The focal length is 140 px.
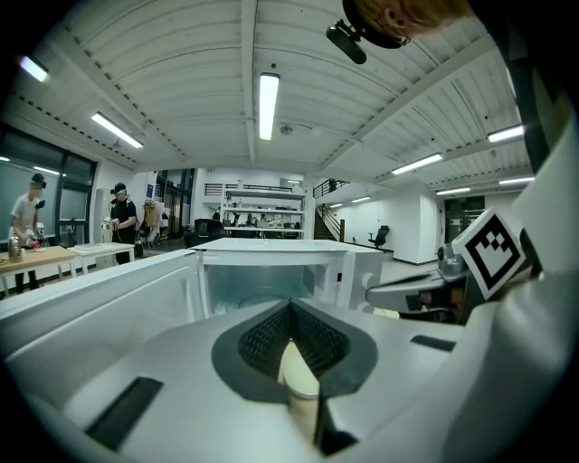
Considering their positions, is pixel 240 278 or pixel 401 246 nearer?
pixel 240 278

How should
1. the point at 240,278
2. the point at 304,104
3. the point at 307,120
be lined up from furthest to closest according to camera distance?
1. the point at 307,120
2. the point at 304,104
3. the point at 240,278

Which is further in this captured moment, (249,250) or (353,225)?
(353,225)

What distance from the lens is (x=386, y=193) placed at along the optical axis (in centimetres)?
461.5

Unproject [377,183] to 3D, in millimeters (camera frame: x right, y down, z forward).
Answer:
(3048, -1654, 4041)

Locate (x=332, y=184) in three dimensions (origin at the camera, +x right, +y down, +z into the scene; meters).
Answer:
(1.778, -1.919, 5.210)

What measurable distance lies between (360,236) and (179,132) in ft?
22.28

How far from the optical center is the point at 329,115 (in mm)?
1799

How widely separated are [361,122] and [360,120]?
51 millimetres

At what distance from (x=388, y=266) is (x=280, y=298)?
4.60 m

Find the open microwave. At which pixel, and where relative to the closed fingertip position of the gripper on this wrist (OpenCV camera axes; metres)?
(272, 281), offset (-0.072, 0.154, 0.430)

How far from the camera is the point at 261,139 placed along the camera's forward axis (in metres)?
2.56

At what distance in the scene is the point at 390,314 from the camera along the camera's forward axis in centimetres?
39.7

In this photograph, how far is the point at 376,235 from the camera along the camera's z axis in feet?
16.28

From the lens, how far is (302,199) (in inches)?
142.47

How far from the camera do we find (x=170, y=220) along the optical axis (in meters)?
4.27

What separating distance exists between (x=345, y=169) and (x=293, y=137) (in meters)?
2.10

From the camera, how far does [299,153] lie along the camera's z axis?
10.314 ft
